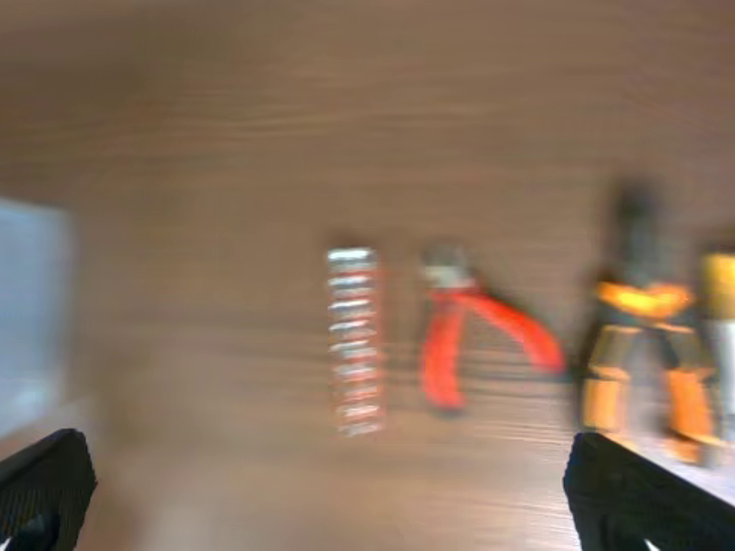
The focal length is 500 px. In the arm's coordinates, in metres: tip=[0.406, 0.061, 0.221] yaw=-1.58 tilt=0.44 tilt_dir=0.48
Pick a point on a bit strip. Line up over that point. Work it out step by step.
Bit strip: pixel (356, 340)
Going straight down, the gripper lands at: (401, 314)
Offset right in the picture ≈ -0.031 m
Offset up in the picture ≈ -0.018 m
Picture right, in the arm's axes = (cos(yaw), sin(yaw)) = (cos(-1.58), sin(-1.58)) = (-0.009, -1.000)
Picture up, in the arm's axes = (-sin(yaw), cos(yaw)) = (1.000, -0.009)
Move = offset right × picture right + offset up × picture up = -0.031 × (-0.009, -1.000) + (-0.018) × (1.000, -0.009) = (-0.018, 0.031) m
Goal = tip + move = (0.406, 0.061) + (-0.018, 0.031) = (0.388, 0.092) m
Length of the move = √((-0.018)² + 0.031²) = 0.036 m
Already lined up (within 0.02 m)? 0.036 ≥ 0.02, so no
